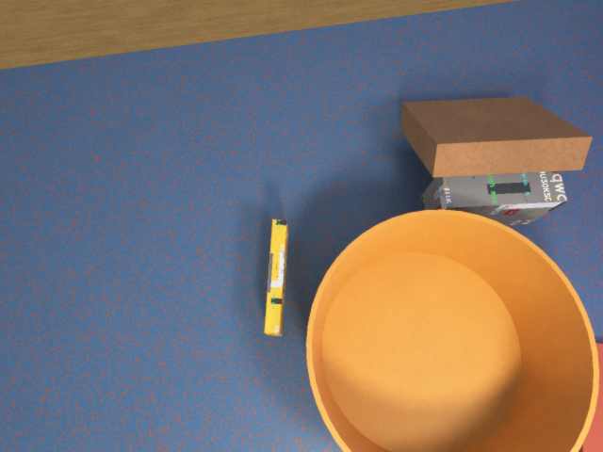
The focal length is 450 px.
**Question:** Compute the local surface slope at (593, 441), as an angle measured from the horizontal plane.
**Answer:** Approx. 0 degrees.

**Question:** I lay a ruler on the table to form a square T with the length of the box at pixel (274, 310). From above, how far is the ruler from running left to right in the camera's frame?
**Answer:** Approx. 2 degrees.

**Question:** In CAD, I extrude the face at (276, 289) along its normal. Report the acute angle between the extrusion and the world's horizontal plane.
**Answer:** Approx. 89 degrees.

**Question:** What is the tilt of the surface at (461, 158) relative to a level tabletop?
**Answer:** Approx. 48 degrees.

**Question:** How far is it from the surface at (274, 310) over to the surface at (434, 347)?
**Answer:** Approx. 0.188 m.

